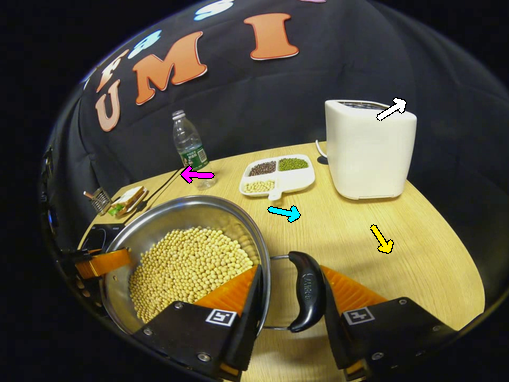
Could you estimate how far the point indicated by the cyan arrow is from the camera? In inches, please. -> 9.8 inches
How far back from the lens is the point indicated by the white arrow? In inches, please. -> 13.9 inches
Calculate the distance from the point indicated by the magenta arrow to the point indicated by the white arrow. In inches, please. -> 34.0 inches
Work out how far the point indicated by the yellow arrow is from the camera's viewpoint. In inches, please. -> 5.6 inches
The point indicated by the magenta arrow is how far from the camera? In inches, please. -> 22.3 inches
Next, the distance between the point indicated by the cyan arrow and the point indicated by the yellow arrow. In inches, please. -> 5.6 inches
